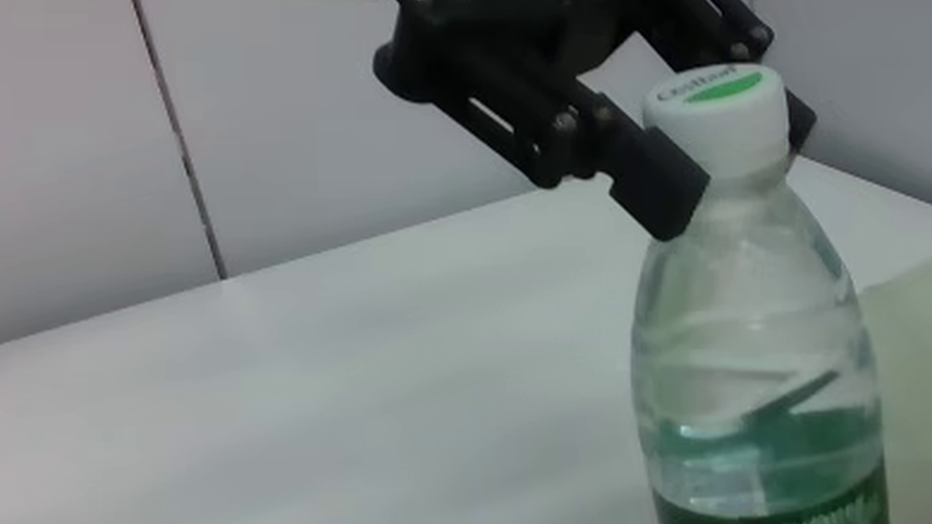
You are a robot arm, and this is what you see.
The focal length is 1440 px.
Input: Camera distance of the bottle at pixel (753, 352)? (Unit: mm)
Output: That's 341 mm.
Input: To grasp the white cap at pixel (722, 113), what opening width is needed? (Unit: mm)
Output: It measures about 33 mm.
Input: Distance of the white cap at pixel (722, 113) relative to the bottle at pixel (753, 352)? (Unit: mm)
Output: The distance is about 56 mm.
